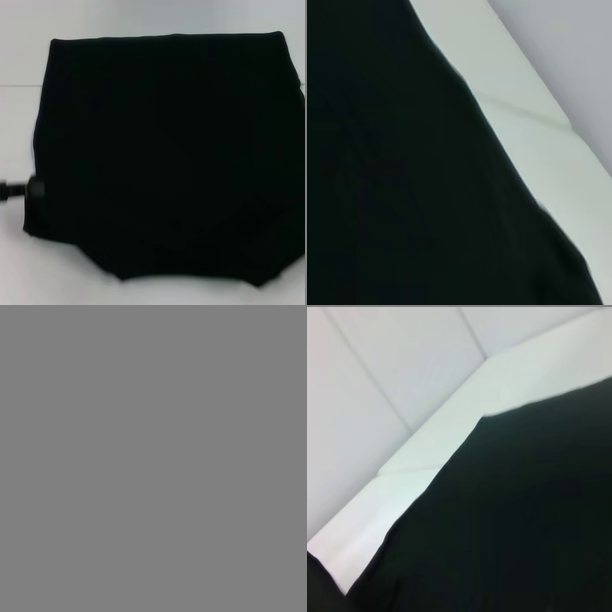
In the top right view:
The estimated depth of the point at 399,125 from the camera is 52 centimetres.
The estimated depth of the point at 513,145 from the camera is 73 centimetres.
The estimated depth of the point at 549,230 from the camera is 62 centimetres.
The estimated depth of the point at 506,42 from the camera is 102 centimetres.
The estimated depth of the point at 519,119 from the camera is 81 centimetres.
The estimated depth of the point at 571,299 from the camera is 55 centimetres.
